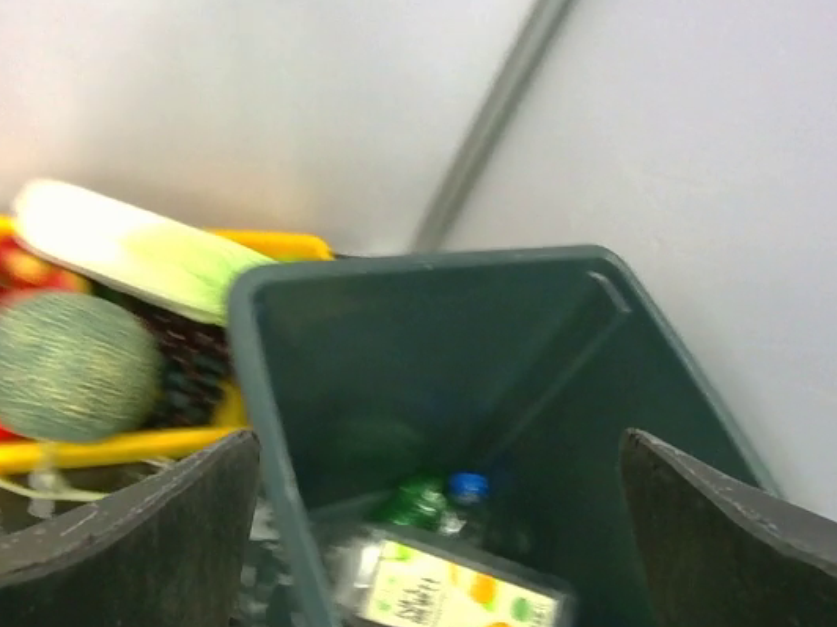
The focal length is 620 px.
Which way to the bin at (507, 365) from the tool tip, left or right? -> right
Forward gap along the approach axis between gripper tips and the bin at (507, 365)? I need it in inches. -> ~9.2 in
